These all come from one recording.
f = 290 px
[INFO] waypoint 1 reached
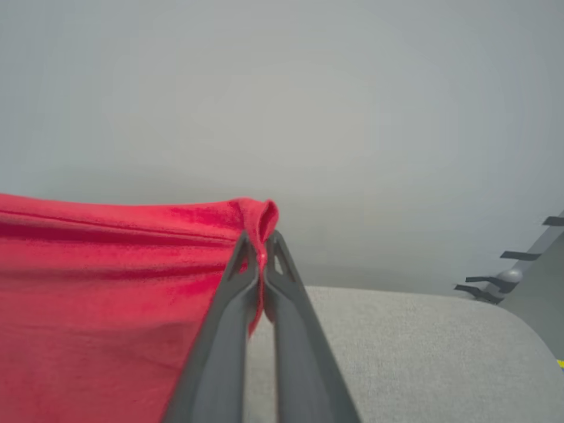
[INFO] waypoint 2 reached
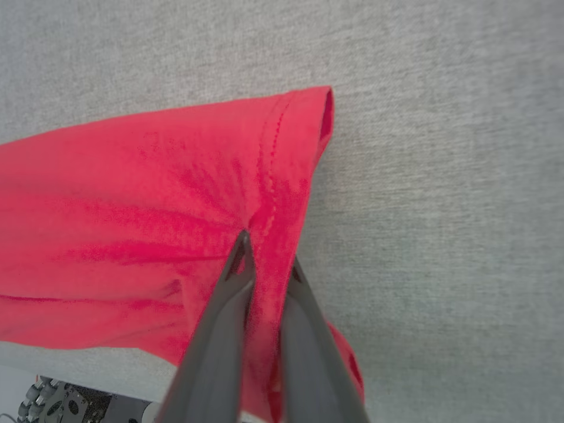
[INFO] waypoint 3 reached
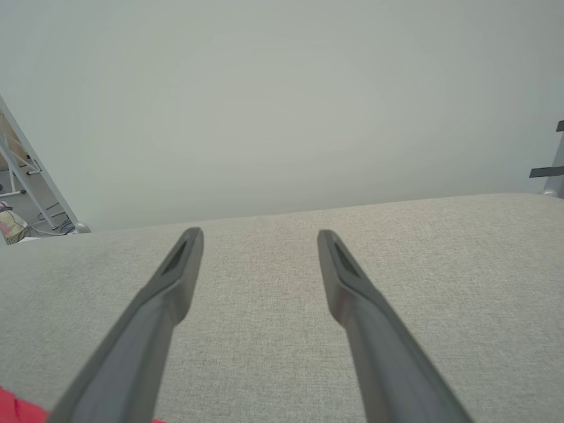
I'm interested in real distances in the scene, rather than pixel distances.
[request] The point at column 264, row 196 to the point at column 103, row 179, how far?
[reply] It's about 43.6 cm.
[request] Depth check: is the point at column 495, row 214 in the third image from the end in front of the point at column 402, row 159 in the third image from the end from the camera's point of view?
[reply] No.
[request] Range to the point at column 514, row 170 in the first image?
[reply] 48.0 cm or so.
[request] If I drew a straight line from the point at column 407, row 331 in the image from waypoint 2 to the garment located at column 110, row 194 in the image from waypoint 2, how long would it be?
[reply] Estimated: 14.4 cm.
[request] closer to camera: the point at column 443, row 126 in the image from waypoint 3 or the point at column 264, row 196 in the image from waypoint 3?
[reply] The point at column 443, row 126 in the image from waypoint 3 is closer.
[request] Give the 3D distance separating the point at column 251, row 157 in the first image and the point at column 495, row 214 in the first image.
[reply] I get 44.6 cm.
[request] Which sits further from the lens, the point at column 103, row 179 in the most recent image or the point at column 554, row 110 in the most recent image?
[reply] The point at column 103, row 179 in the most recent image is further away.
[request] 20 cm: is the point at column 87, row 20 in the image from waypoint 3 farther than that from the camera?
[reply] Yes.
